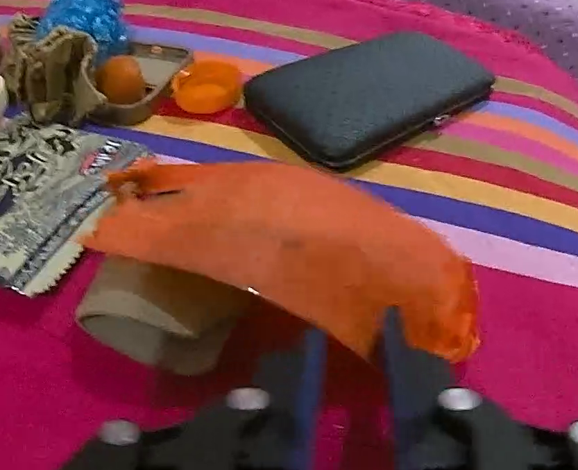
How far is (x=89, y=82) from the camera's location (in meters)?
0.188

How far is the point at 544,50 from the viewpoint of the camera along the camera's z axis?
2.363 feet

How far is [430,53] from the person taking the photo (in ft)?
0.820

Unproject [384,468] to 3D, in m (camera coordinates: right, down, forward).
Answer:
(0.025, 0.069, 0.109)

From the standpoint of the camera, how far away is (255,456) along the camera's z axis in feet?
0.221

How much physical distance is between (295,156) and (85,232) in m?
0.103

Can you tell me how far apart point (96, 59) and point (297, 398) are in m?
0.225

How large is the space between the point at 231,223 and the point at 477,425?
3.11 inches

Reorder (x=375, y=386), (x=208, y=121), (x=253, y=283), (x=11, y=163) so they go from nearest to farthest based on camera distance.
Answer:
(x=253, y=283) → (x=375, y=386) → (x=11, y=163) → (x=208, y=121)

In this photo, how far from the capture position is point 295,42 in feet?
0.905

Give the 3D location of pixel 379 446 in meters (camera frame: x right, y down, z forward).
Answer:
(0.025, 0.063, 0.114)

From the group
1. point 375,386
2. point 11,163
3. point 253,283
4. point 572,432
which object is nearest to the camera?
point 572,432

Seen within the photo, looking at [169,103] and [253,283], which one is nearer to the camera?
[253,283]

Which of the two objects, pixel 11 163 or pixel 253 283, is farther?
pixel 11 163

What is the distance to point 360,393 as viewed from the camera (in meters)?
0.126

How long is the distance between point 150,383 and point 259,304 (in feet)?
0.152

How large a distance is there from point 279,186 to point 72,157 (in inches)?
4.48

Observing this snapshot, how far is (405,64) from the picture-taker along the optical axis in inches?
9.40

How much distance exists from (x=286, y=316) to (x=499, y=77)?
0.238 metres

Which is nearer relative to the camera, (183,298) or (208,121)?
(183,298)

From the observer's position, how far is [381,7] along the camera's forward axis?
1.087 feet

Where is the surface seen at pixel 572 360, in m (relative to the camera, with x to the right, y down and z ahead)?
(0.104, 0.050, 0.131)

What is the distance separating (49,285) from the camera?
0.136 meters
